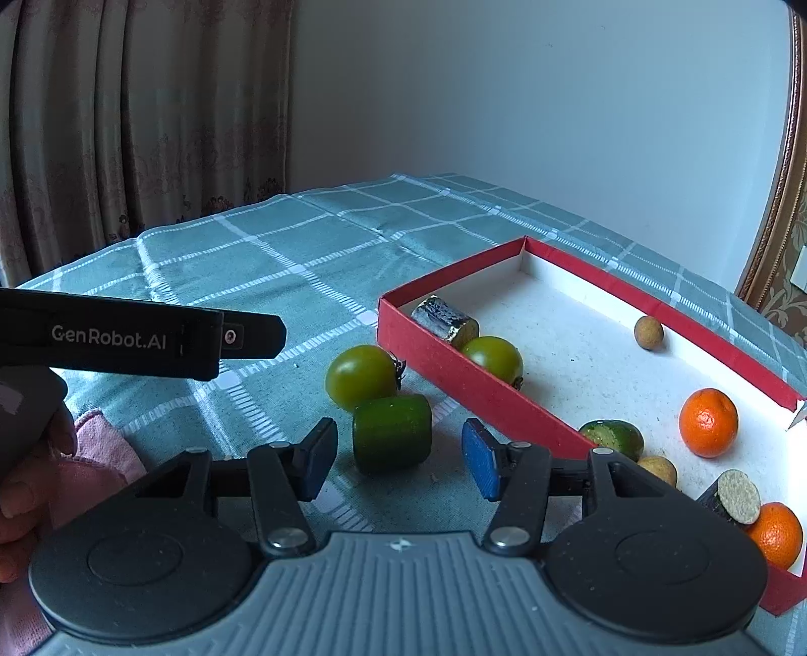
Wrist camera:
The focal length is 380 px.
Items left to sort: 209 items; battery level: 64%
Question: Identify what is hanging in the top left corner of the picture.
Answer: A patterned curtain

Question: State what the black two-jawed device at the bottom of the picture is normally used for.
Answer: It is normally used for gripping and picking up objects.

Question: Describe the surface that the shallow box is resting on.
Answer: The box rests on a table covered with a teal cloth with white checked lines.

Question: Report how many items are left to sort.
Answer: There are 209 items left to sort.

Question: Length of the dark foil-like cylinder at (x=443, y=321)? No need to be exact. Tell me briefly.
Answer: Roughly 4 cm at its longest.

